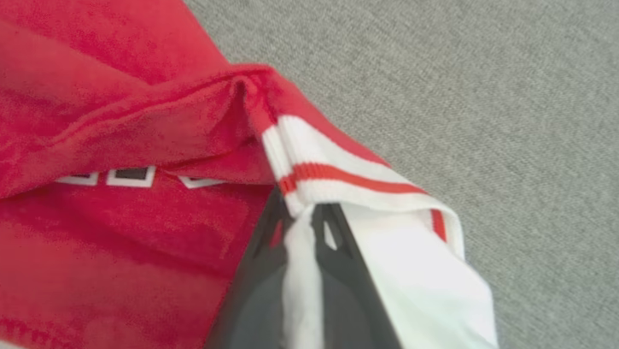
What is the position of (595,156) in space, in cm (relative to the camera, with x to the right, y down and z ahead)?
(11.2, -0.7, 16.8)

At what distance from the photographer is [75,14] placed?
121 mm

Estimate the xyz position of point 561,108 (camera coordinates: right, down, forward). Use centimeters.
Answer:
(9.9, -2.6, 16.8)

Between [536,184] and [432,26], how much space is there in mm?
70

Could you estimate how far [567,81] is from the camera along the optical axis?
172mm

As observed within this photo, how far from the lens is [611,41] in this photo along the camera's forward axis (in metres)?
0.18

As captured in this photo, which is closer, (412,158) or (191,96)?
(191,96)

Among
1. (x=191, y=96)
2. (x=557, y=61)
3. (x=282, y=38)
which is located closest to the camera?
(x=191, y=96)

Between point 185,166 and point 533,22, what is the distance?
5.99 inches

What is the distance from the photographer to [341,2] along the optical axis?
0.15 metres

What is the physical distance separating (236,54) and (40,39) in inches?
2.28

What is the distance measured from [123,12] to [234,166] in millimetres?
60

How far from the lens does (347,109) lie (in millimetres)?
144

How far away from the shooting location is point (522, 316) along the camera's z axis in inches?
5.78

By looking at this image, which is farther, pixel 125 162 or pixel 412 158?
pixel 412 158

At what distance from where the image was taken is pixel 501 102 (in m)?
0.16

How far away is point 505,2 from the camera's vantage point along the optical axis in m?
0.17

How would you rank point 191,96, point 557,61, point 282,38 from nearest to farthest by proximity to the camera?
point 191,96 → point 282,38 → point 557,61

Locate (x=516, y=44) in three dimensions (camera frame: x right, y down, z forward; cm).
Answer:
(8.3, -5.2, 16.9)

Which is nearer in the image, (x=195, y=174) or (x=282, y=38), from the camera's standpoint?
(x=195, y=174)

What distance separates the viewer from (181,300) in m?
0.12

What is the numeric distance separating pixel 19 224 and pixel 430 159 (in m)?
0.13

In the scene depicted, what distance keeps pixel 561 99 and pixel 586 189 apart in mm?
36
